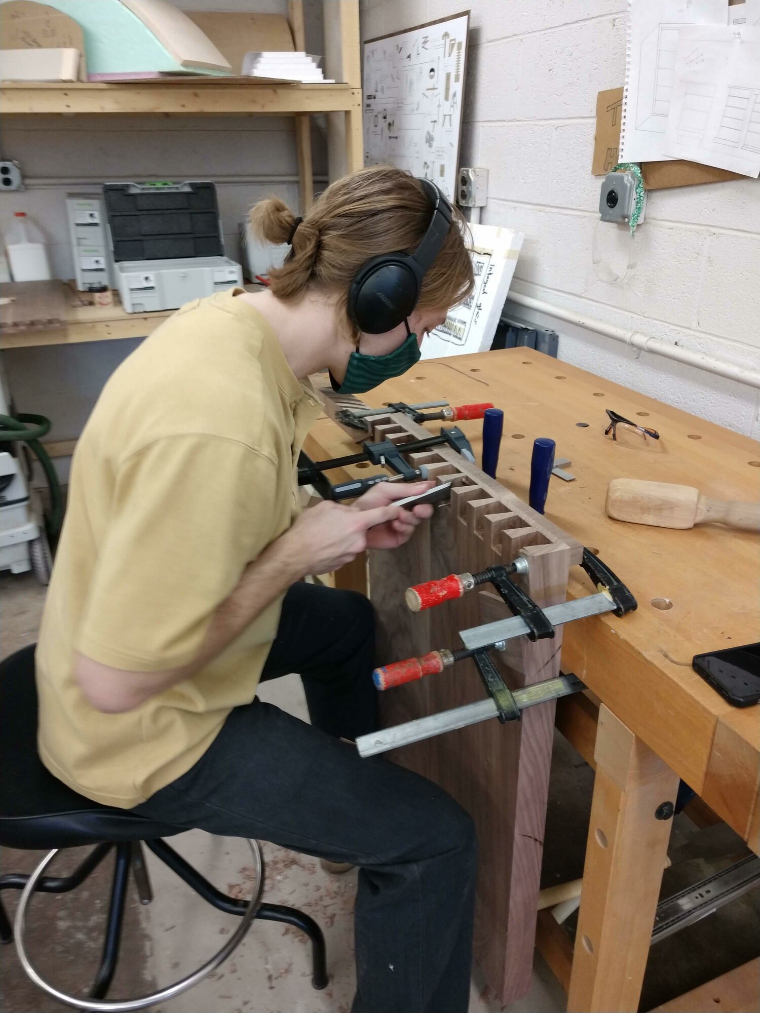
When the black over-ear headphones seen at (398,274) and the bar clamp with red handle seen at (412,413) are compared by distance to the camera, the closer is the black over-ear headphones.
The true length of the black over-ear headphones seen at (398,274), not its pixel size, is 0.20 metres.
